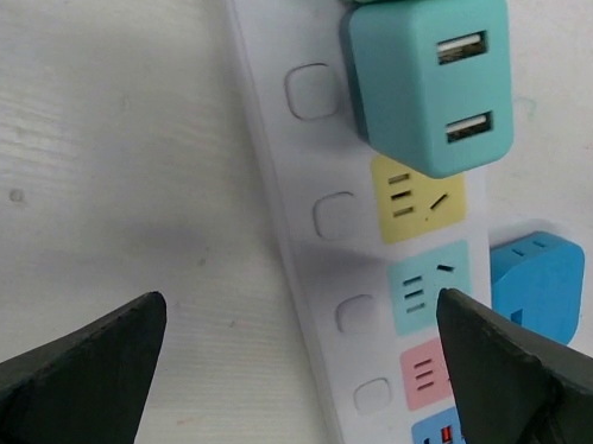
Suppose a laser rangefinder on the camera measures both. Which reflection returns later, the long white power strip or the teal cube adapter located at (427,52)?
the long white power strip
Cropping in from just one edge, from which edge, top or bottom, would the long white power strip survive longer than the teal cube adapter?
top
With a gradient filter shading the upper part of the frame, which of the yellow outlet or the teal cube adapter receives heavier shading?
the teal cube adapter
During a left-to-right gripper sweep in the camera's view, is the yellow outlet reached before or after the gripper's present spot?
after
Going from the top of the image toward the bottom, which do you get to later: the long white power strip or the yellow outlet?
the long white power strip
